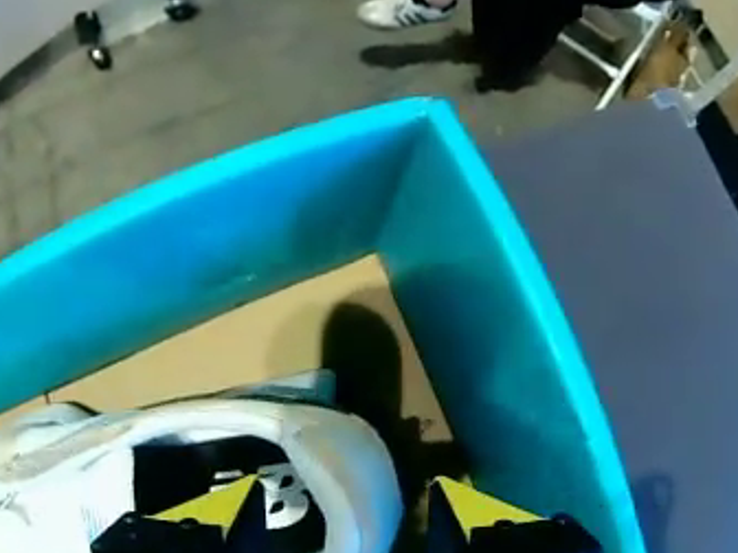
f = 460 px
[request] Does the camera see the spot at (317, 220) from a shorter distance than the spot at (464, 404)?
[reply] yes
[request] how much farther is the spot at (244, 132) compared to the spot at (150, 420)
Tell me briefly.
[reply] 98.5 centimetres behind.
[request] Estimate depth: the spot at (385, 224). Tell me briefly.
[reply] About 21.4 centimetres from the camera.
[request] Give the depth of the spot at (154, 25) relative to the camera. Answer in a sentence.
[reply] Its depth is about 120.6 centimetres.
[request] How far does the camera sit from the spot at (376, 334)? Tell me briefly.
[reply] About 24.6 centimetres.
